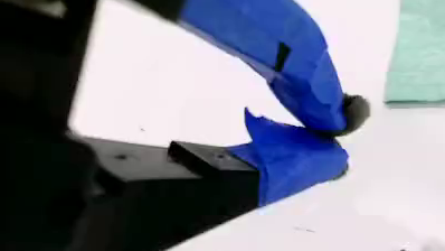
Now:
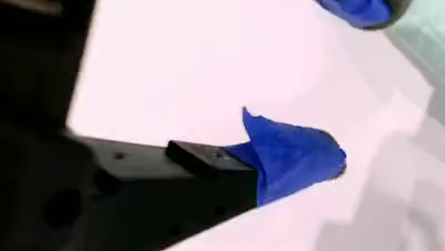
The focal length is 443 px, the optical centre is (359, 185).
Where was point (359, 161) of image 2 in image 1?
out of view
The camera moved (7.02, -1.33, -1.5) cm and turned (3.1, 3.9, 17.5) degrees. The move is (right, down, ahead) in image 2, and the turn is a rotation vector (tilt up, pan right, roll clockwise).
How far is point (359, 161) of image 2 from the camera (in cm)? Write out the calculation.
In image 1: out of view, so can't triangulate
Estimated depth ≈ 17.2 cm
